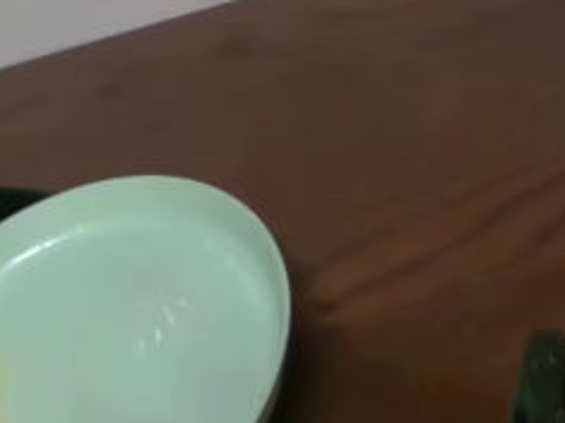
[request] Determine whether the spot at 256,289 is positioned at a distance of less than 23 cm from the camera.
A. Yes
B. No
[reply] B
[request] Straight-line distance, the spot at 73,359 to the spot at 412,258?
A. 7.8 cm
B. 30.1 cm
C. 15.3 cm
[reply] C
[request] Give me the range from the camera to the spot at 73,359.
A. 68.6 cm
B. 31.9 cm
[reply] B
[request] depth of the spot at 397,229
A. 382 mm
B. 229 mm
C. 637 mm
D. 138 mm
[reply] A
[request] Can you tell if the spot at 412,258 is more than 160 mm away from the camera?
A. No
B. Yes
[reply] B
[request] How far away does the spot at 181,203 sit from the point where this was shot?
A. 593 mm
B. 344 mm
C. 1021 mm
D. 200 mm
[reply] B
